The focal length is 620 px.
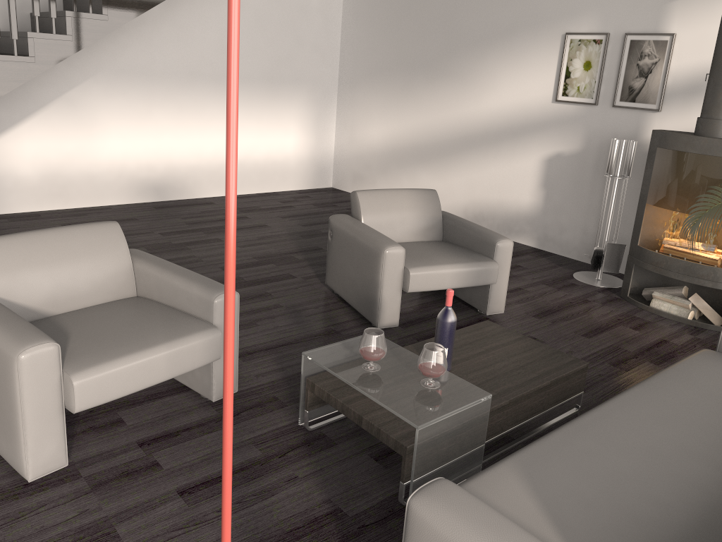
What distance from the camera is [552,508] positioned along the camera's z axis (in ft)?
5.42

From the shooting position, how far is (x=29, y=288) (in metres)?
2.63

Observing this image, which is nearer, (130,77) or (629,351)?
(629,351)

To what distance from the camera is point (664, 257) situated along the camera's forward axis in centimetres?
426

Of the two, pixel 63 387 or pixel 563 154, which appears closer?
pixel 63 387

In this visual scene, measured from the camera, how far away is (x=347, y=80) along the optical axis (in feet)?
25.1

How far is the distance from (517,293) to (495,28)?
2757 mm

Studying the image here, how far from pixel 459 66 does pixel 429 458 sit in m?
4.90

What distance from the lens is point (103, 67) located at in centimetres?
595

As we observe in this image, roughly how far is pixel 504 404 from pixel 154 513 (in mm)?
1370

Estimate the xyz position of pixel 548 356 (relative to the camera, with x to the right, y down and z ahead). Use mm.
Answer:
(892, 521, 2966)

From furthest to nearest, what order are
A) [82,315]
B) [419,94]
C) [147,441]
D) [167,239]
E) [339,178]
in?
[339,178] → [419,94] → [167,239] → [82,315] → [147,441]

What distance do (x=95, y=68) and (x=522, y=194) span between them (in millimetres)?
4216

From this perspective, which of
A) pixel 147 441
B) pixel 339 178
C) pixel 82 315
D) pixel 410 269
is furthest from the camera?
pixel 339 178

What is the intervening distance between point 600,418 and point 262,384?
1.58 meters

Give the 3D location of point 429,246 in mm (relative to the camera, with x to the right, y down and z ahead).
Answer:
(454, -1, 4123)

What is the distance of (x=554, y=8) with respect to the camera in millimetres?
5440

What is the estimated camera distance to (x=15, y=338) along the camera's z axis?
6.94 feet

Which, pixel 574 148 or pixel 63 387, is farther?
pixel 574 148

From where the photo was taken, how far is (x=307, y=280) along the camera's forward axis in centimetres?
454

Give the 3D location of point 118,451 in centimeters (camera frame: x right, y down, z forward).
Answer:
(-95, 80, 244)

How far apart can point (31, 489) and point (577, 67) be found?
495 centimetres

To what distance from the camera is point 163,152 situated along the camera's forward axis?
6.54 meters
